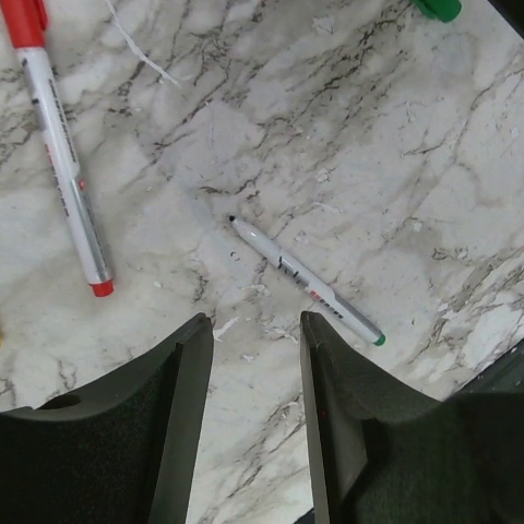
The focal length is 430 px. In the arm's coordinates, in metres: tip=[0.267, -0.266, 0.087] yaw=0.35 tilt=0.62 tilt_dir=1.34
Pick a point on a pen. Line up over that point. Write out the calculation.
Pen: at (263, 245)
Spot straight below the gripper: (205, 255)
Offset right in the picture ~ 0.027 m
Offset up in the picture ~ 0.004 m
Picture right, in the arm's axes = (cos(yaw), sin(yaw)) = (cos(0.35), sin(0.35)) = (0.939, 0.343)
Picture up, in the arm's axes = (-sin(yaw), cos(yaw)) = (-0.343, 0.939)
Move = offset right * picture right + offset up * picture up = 0.027 * (0.939, 0.343) + 0.004 * (-0.343, 0.939) = (0.024, 0.013) m
Goal = tip + move = (0.267, -0.266) + (0.024, 0.013) = (0.291, -0.253) m
Length of the move = sqrt(0.024**2 + 0.013**2) = 0.027 m
Lined up before moving (within 0.02 m)? 0.027 >= 0.02, so no
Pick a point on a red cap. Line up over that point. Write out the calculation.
Red cap: at (33, 16)
Spot straight below the gripper: (205, 255)
Offset right in the picture ~ -0.059 m
Offset up in the picture ~ 0.099 m
Picture right, in the arm's axes = (cos(yaw), sin(yaw)) = (cos(0.35), sin(0.35)) = (0.939, 0.343)
Picture up, in the arm's axes = (-sin(yaw), cos(yaw)) = (-0.343, 0.939)
Move = offset right * picture right + offset up * picture up = -0.059 * (0.939, 0.343) + 0.099 * (-0.343, 0.939) = (-0.089, 0.073) m
Goal = tip + move = (0.267, -0.266) + (-0.089, 0.073) = (0.178, -0.193) m
Length of the move = sqrt((-0.089)**2 + 0.073**2) = 0.115 m
Lined up before moving (within 0.02 m)? 0.115 >= 0.02, so no
